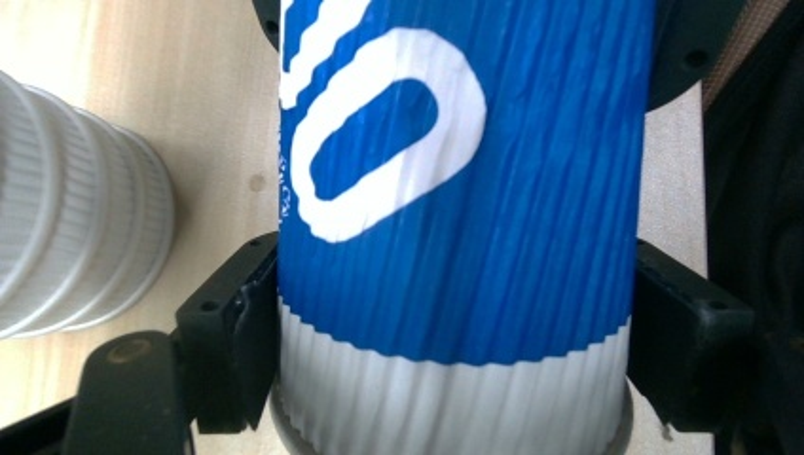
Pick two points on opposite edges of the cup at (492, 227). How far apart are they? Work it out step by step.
Physical size ~ 5.2 cm
Edge pixels: (280, 226), (635, 228)
Size in pixels = sqrt((635 - 280)**2 + (228 - 226)**2) = 355 px
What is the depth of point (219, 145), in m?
0.153
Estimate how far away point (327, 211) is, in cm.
5.4
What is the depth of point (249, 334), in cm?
7.2
